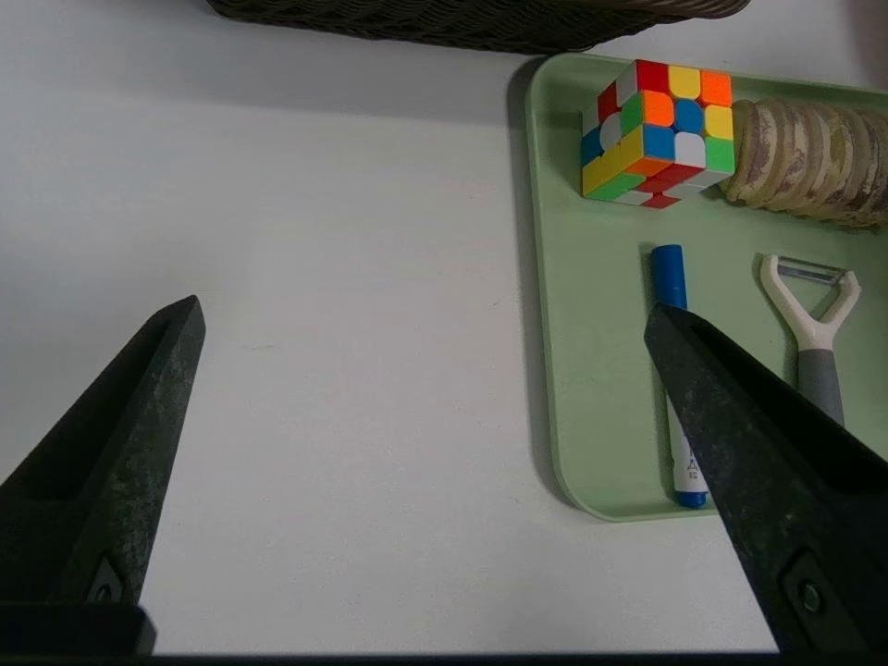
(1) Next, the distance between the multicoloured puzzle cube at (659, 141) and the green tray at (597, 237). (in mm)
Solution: 64 mm.
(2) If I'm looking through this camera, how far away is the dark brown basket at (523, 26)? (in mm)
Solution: 319 mm.
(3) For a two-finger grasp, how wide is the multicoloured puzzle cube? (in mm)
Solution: 77 mm.
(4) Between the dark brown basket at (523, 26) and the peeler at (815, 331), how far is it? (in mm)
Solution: 247 mm.
